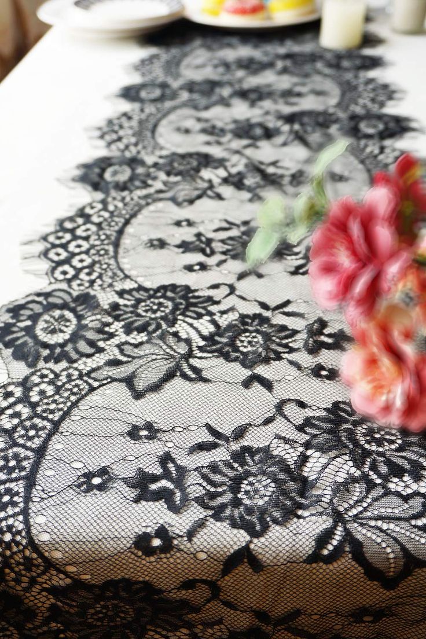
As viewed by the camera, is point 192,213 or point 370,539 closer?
point 370,539

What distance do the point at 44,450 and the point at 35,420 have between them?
0.03 meters

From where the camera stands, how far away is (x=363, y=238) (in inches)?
15.4

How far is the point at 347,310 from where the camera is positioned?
42 centimetres

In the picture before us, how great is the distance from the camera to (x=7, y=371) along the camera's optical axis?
0.51 metres

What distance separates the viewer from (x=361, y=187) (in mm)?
751

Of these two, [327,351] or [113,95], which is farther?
[113,95]

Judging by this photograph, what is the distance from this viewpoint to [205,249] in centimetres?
65

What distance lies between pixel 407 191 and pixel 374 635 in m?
0.31

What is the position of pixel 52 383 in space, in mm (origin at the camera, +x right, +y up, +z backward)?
(-126, -50, -499)

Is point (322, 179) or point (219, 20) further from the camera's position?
point (219, 20)

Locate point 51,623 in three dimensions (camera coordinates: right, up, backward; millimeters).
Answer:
(-113, -212, -442)

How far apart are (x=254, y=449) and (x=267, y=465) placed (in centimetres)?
2

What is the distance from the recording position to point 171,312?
22.4 inches

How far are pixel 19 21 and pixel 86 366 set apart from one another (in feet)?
6.17

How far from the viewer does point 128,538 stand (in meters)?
0.41

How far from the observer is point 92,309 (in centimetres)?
57

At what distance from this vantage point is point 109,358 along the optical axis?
521 mm

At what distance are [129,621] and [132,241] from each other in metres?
0.37

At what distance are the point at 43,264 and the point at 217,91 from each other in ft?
1.71

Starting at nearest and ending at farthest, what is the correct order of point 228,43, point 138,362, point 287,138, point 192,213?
1. point 138,362
2. point 192,213
3. point 287,138
4. point 228,43

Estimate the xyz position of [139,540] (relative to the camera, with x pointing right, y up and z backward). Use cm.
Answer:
(-5, -14, -40)

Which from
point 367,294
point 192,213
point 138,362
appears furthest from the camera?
point 192,213
